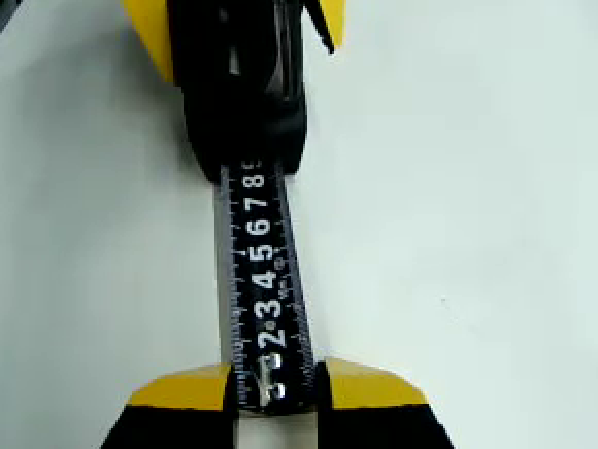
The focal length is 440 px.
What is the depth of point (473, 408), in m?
0.110
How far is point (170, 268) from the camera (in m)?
0.150
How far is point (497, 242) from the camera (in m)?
0.148
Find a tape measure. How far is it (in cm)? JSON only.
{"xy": [273, 359], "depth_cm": 11.6}
